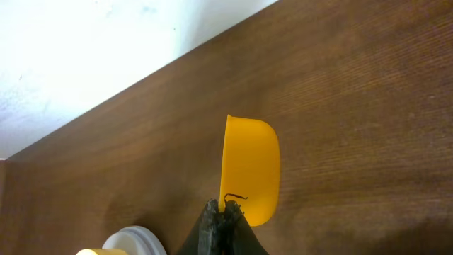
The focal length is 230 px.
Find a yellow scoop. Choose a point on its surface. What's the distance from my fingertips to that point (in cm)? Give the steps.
Where the fingertips would meet: at (224, 211), depth: about 9.5 cm
Yellow scoop: at (250, 161), depth: about 11.5 cm
Forward = object depth - fingertip depth = 11.5 - 9.5 = 2.0 cm
Right of the fingertips: about 1.3 cm
Down from the fingertips: about -1.7 cm
Distance = sqrt(forward^2 + right^2 + down^2) = sqrt(2.0^2 + 1.3^2 + (-1.7)^2) = 2.9 cm
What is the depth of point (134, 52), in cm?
35.8
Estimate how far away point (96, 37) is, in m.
0.316
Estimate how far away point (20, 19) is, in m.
0.273
